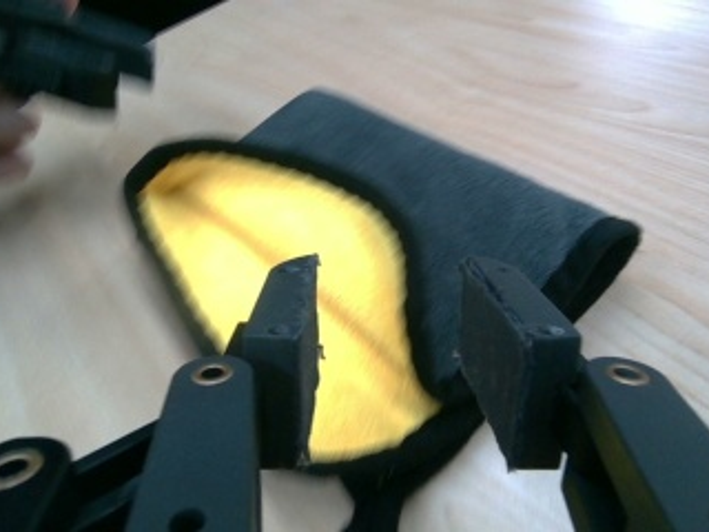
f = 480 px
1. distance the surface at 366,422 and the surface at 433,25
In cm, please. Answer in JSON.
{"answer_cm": 32.1}
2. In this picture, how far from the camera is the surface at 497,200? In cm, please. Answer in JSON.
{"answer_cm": 19.2}
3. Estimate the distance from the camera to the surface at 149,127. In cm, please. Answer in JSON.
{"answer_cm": 35.6}
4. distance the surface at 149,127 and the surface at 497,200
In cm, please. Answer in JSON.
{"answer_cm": 27.7}
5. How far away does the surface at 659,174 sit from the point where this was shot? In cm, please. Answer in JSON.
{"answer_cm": 22.5}
